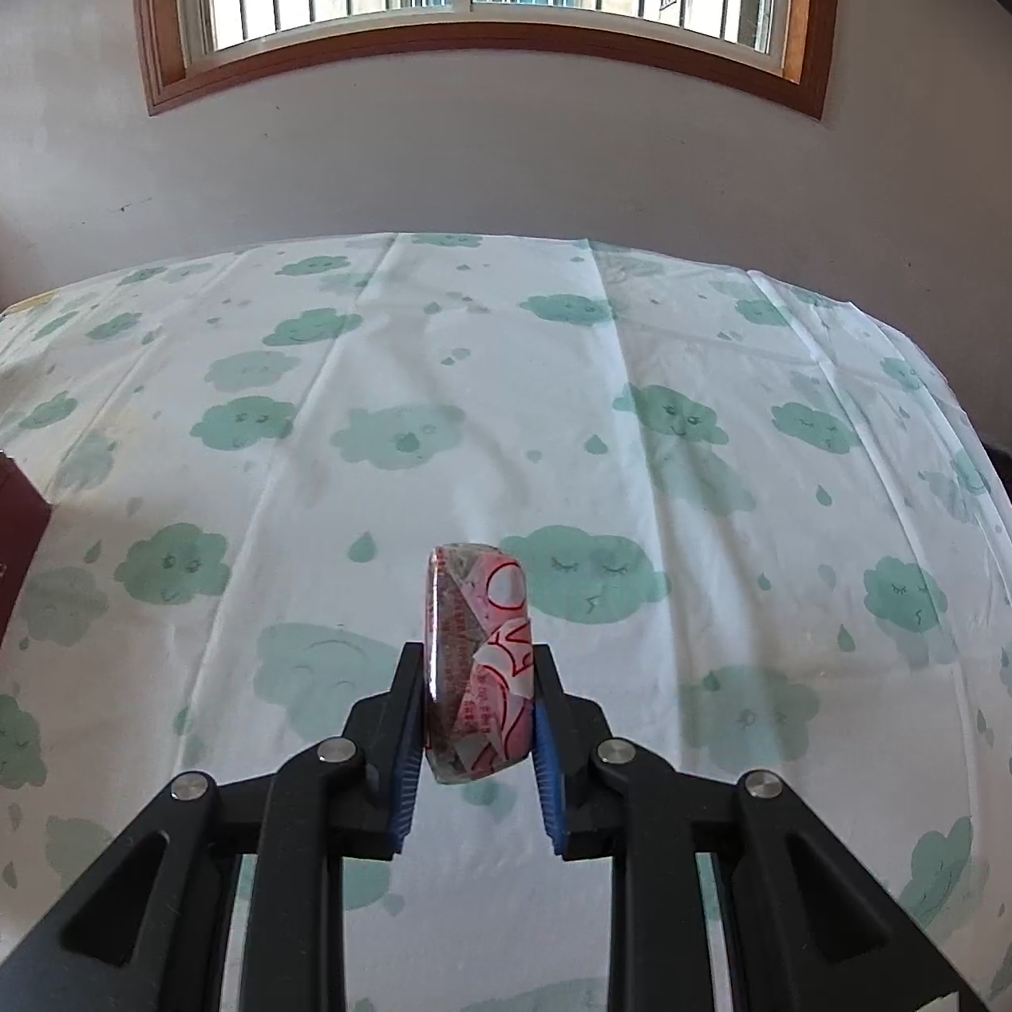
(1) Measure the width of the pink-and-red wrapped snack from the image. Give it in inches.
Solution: 0.9
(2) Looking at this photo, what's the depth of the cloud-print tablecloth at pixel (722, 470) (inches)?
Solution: 8.9
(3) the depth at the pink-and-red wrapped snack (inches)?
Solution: 4.0
